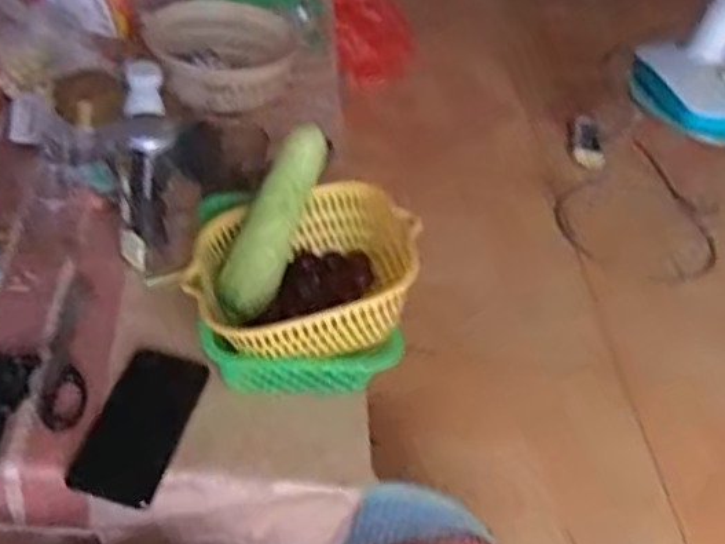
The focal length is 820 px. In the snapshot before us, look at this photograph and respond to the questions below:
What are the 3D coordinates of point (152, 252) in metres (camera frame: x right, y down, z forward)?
(-0.221, -0.020, 0.839)

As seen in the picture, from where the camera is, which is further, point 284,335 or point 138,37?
point 138,37

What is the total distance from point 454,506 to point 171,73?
647mm

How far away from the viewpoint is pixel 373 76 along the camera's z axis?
2052mm

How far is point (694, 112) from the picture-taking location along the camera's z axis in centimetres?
154.5

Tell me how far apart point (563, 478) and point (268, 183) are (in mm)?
743

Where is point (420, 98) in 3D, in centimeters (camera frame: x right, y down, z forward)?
(12.7, -40.2, 197.7)

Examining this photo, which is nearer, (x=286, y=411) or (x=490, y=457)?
(x=286, y=411)

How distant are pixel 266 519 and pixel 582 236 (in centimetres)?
117.8

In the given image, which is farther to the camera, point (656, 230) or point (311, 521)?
point (656, 230)

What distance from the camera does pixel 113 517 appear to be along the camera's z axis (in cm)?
69.3

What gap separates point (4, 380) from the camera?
0.689m

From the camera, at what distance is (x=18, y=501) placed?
0.650m

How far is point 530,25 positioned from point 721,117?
1161mm

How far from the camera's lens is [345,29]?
2.034 m

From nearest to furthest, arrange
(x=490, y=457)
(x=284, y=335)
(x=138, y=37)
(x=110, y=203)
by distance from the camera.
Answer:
(x=284, y=335)
(x=110, y=203)
(x=138, y=37)
(x=490, y=457)

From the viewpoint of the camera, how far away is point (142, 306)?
0.807 metres

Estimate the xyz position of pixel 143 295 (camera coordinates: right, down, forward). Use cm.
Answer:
(-22.5, 2.4, 81.6)

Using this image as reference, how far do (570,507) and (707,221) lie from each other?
0.805 meters

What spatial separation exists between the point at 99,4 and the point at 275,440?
0.767 m

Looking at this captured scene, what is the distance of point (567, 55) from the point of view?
2483 mm

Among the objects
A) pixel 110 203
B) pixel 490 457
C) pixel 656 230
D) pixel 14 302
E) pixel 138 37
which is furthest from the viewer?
pixel 656 230

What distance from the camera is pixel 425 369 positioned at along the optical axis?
1.400m
